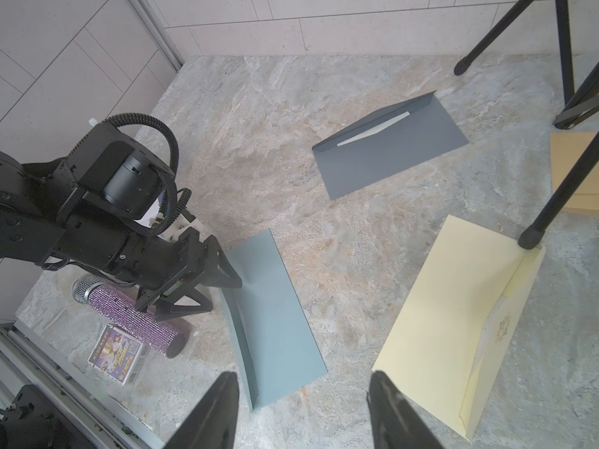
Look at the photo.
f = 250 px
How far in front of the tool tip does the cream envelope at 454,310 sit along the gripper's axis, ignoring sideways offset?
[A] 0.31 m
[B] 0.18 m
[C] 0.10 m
B
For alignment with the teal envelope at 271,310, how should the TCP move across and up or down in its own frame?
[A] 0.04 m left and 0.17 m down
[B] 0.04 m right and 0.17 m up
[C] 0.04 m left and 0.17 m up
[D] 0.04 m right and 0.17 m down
A
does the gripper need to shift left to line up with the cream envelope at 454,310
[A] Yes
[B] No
B
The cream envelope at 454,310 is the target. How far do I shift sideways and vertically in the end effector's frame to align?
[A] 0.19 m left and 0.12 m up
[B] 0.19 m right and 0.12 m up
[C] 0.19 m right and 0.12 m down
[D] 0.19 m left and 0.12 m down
C
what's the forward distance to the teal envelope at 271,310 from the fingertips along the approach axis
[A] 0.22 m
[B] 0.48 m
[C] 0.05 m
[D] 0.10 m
A
